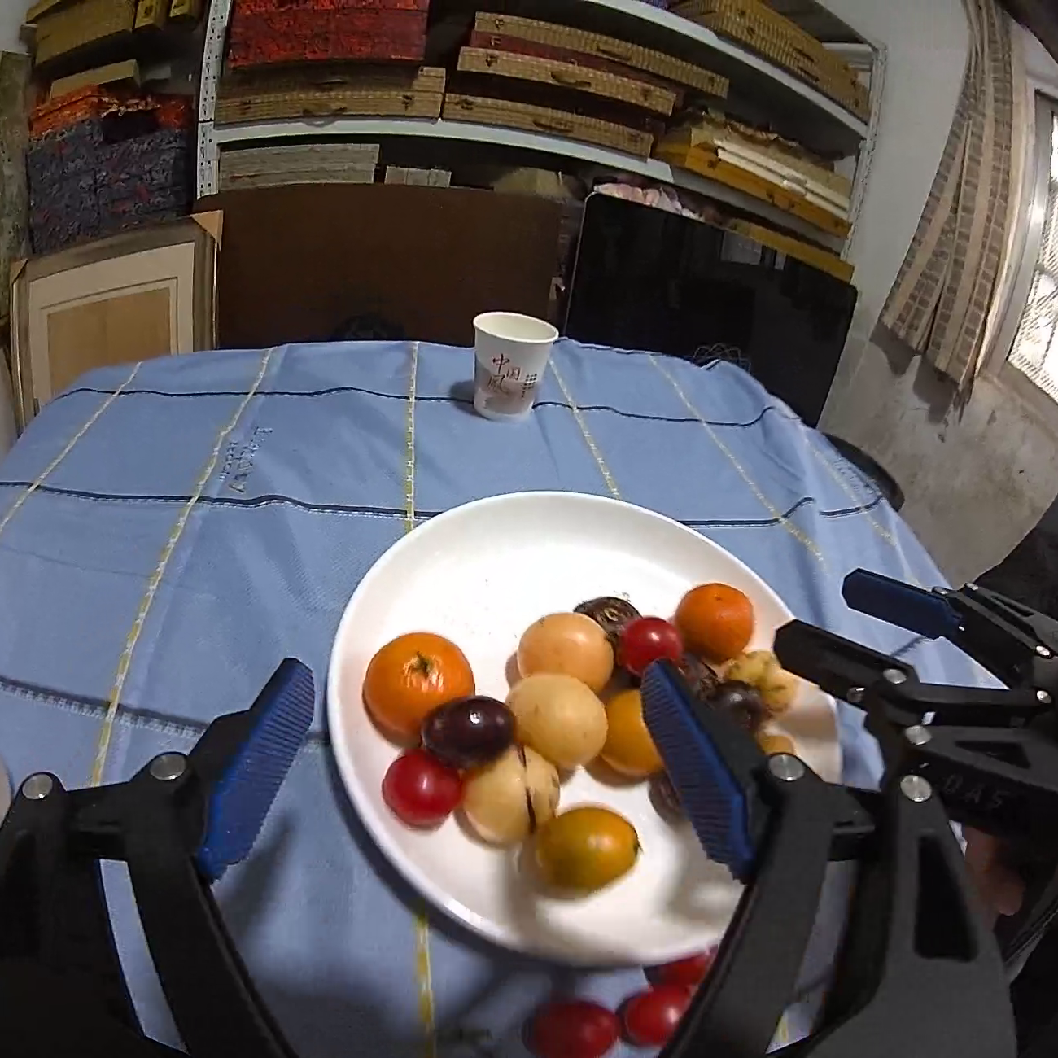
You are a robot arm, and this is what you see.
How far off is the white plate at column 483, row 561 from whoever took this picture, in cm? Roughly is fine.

Around 28 centimetres.

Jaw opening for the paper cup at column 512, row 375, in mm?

62 millimetres

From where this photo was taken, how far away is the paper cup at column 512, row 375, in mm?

Its depth is about 404 millimetres.

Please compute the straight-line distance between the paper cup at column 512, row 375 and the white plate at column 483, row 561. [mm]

About 196 millimetres, straight-line.

